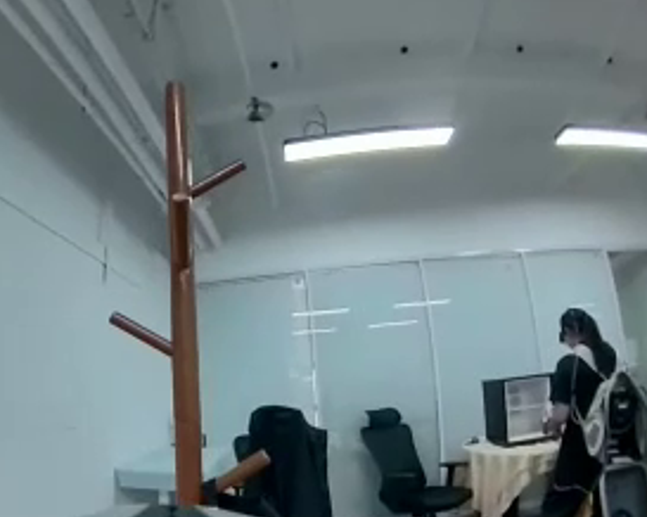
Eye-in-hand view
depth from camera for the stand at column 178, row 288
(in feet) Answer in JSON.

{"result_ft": 1.3}

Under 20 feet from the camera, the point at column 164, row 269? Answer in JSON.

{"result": true}

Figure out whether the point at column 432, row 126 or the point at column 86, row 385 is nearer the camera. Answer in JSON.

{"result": "point at column 86, row 385"}

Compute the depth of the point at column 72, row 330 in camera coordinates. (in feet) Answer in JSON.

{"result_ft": 5.1}

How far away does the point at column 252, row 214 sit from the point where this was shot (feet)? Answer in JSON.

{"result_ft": 12.1}

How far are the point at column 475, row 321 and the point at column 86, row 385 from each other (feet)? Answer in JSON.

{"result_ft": 11.0}

